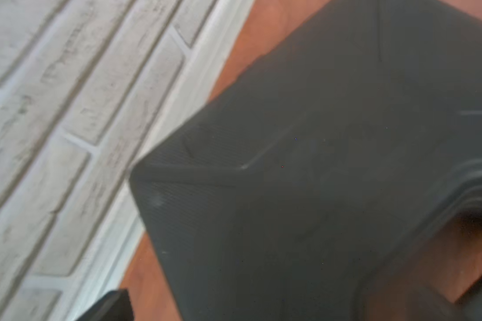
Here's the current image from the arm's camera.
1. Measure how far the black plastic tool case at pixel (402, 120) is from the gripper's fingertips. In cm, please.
~10.9 centimetres.
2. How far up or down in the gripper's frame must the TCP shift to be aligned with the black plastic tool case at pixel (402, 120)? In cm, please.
Up: 2.0 centimetres.
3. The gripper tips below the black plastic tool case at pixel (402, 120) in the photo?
Yes.
